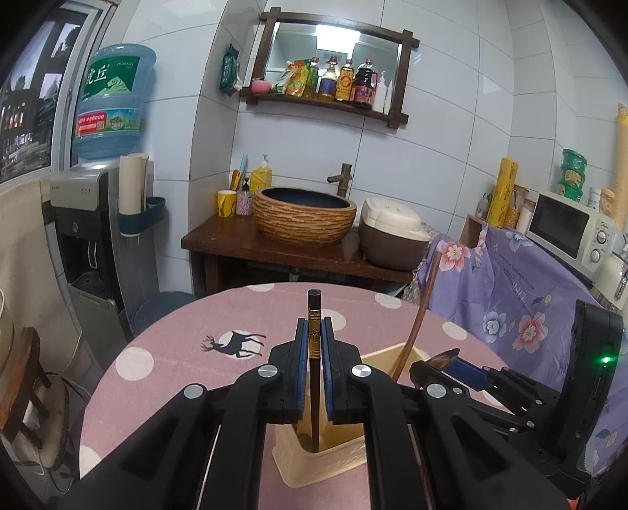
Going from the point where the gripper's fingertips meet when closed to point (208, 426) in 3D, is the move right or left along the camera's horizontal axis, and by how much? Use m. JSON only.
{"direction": "left", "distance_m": 0.034}

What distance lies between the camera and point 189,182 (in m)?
0.702

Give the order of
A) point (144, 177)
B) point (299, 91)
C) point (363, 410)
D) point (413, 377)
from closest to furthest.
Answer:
point (363, 410), point (413, 377), point (144, 177), point (299, 91)

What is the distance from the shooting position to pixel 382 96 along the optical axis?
83.5 cm

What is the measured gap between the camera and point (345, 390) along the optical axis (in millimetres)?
72

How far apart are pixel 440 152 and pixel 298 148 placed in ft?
2.328

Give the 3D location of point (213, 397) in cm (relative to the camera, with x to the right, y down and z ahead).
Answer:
(-3.5, 4.6, 6.8)

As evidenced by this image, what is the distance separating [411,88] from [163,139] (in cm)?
109.9

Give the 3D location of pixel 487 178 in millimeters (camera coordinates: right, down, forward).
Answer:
(973, -478, 1039)

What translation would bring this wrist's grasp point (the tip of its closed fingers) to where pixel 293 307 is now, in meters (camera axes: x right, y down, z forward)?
(-0.044, 0.058, 0.369)

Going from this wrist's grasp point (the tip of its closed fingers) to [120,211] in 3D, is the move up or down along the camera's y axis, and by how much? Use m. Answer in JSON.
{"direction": "up", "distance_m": 0.184}

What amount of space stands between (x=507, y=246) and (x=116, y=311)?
1.544 metres

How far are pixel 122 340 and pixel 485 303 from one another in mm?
1424

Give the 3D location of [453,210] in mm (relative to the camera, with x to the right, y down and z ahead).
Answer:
(758, -291, 1132)

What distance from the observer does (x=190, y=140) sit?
0.635 m

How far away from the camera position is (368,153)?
102.7cm

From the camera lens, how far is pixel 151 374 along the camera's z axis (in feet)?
0.886

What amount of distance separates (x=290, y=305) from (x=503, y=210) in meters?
1.107

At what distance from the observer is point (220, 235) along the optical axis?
2.571ft

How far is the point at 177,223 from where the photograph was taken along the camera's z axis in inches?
29.84

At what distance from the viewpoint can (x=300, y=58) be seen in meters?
0.824

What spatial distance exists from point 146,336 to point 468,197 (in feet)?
4.775

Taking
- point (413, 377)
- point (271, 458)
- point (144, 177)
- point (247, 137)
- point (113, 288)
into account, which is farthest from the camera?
point (247, 137)

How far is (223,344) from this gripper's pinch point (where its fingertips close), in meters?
0.299

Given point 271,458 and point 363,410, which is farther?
point 271,458

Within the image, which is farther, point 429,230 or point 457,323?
point 429,230

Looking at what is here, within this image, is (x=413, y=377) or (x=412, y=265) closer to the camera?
(x=413, y=377)
